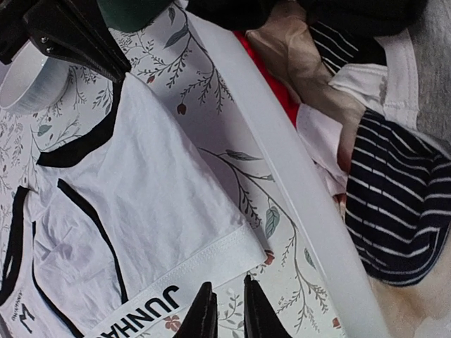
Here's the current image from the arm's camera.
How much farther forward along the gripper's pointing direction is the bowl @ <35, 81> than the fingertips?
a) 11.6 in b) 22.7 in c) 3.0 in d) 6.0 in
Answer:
d
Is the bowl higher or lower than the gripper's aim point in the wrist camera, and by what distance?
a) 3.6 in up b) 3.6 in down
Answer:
a
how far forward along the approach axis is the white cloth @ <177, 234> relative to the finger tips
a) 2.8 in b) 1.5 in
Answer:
a
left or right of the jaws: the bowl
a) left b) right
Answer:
a
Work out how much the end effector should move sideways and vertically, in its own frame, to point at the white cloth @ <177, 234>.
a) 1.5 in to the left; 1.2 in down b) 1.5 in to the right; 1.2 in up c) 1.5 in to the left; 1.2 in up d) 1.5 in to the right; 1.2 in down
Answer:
a
